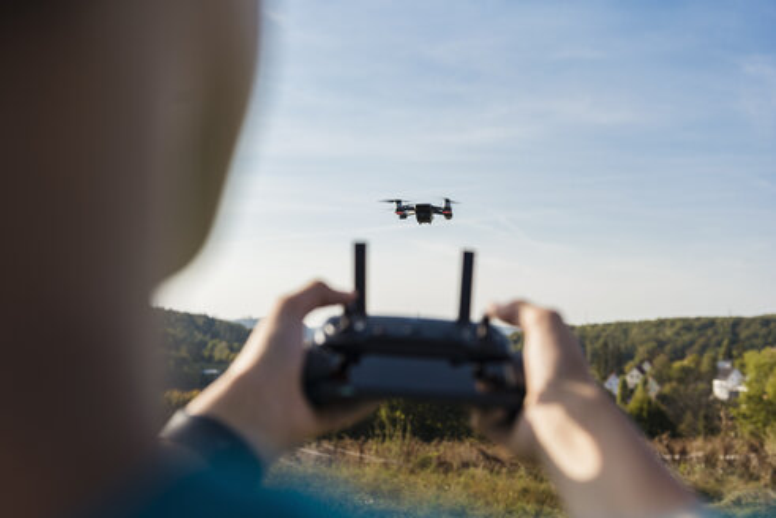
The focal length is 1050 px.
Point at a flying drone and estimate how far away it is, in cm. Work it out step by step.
Position in the image: (421, 210)
Endpoints: (381, 201), (451, 212)
Size in the image = √((451 - 381)² + (212 - 201)²) = 71 px
True size ≈ 31.7 cm
Depth = focal length × true size / size in the image = 1050 × 31.7 / 71 = 468.8 cm
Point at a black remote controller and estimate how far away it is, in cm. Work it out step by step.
Position in the image: (413, 356)
Endpoints: (308, 349), (522, 364)
Size in the image = √((522 - 308)² + (364 - 349)²) = 215 px
True size ≈ 13.6 cm
Depth = focal length × true size / size in the image = 1050 × 13.6 / 215 = 66.4 cm
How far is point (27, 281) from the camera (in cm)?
47.6
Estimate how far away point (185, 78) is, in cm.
51.7
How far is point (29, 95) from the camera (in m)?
0.473
